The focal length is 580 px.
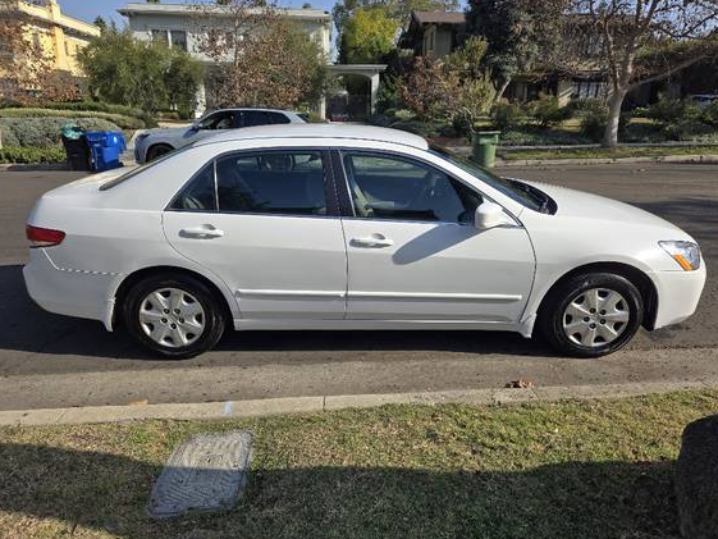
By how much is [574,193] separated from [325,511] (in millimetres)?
3444

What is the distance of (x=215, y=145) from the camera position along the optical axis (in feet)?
13.3

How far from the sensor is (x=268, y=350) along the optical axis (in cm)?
436

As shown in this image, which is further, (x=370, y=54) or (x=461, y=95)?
(x=370, y=54)

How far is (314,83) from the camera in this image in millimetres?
35317

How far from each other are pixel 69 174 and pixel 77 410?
14.1m

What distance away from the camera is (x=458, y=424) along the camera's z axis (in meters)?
3.12

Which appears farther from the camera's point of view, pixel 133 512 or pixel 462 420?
pixel 462 420

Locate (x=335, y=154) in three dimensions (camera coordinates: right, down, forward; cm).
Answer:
(-16, -80, 400)

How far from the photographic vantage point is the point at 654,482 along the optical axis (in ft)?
8.66

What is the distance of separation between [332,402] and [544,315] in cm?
168

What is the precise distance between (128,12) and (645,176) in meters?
36.7

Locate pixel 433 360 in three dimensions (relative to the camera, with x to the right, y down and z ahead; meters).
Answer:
(0.53, 0.65, 4.15)

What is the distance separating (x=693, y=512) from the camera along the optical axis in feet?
6.97

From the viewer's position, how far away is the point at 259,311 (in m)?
4.05

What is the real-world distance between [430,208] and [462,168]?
40cm

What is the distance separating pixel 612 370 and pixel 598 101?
22815 millimetres

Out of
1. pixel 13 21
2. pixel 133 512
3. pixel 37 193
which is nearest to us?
pixel 133 512

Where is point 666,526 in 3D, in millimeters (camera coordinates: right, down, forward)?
(1258, 1054, 2367)

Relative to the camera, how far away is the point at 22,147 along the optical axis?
18.0m

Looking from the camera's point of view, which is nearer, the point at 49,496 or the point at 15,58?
the point at 49,496

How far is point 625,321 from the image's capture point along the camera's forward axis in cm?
405

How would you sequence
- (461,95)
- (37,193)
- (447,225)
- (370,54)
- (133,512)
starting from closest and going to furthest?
(133,512)
(447,225)
(37,193)
(461,95)
(370,54)
